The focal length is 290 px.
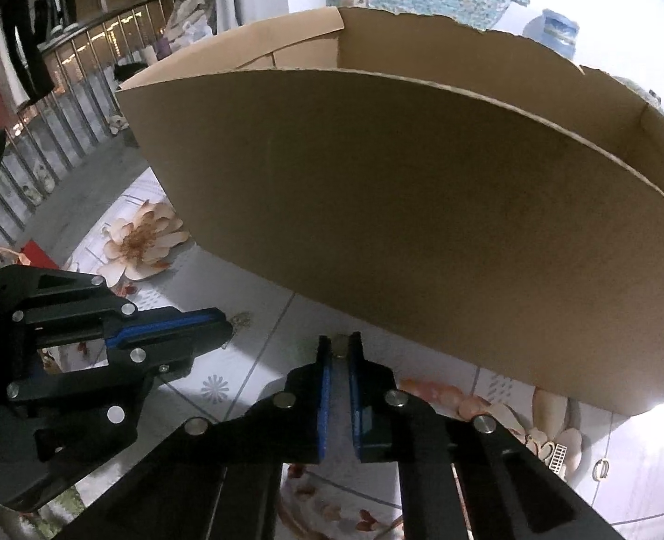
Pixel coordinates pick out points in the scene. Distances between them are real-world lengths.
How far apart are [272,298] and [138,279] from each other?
0.334 ft

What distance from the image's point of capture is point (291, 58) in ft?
0.554

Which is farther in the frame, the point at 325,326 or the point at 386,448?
the point at 325,326

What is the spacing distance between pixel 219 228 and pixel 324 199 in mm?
74

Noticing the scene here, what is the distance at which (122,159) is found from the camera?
1.278 m

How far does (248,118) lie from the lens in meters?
0.062

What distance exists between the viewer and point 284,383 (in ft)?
0.402

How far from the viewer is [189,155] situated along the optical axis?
0.090 m

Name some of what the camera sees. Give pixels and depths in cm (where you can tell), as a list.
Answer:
- small ring (340,345)
- cardboard box (434,209): 5.9 cm

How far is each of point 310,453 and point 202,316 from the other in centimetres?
8.7

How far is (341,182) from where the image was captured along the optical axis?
67 mm

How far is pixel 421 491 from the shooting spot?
0.140 ft

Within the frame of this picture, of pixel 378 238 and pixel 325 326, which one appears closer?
pixel 378 238

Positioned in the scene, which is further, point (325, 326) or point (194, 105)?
point (325, 326)

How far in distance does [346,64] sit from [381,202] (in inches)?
9.42

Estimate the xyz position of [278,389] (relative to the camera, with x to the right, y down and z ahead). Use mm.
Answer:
(-24, 54, 121)

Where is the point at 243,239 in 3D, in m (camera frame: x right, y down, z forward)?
(-0.041, -0.014, 0.127)

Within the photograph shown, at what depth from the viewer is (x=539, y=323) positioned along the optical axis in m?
0.069
